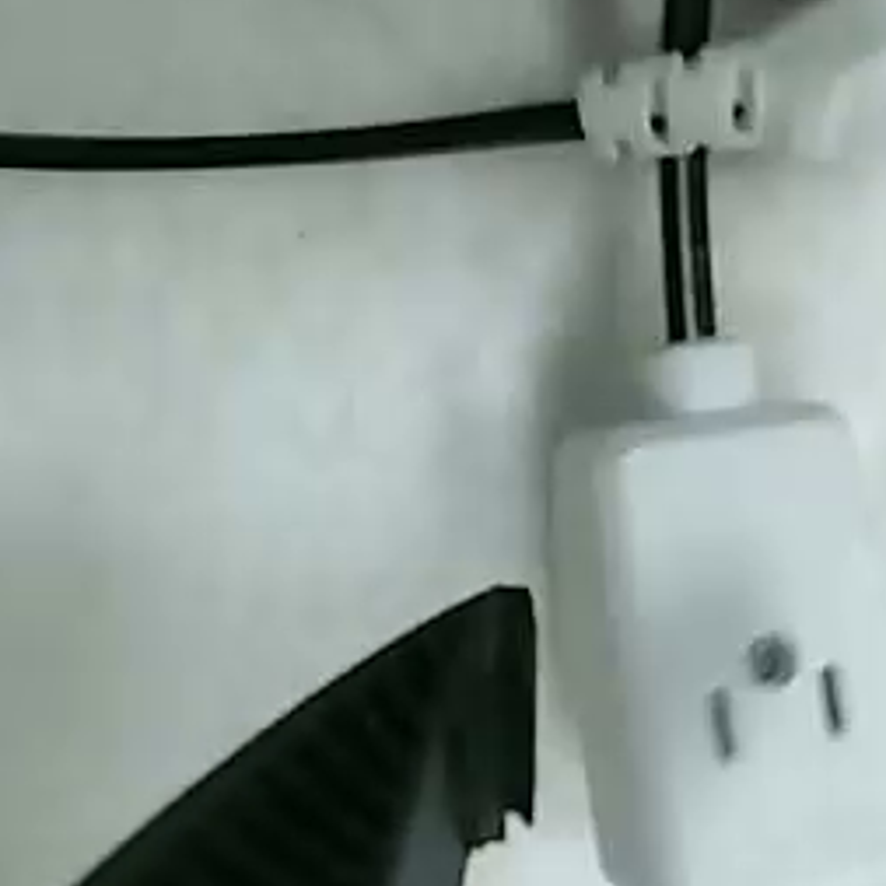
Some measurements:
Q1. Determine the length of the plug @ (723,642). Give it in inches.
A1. 2.2in

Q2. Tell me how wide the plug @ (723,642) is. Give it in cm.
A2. 3.4cm

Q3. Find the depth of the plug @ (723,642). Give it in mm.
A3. 158mm

